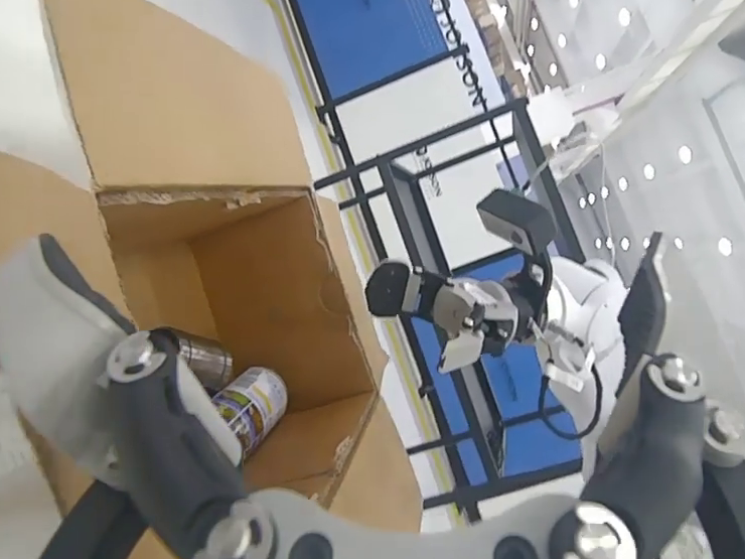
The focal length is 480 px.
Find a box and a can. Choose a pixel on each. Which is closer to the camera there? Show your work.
Box: pixel (205, 122), depth ≈ 32.5 cm
Can: pixel (255, 403), depth ≈ 43.9 cm
Comparison: 32.5 < 43.9
Answer: box
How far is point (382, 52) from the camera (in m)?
3.40
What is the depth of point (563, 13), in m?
5.03
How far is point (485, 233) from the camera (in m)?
3.25
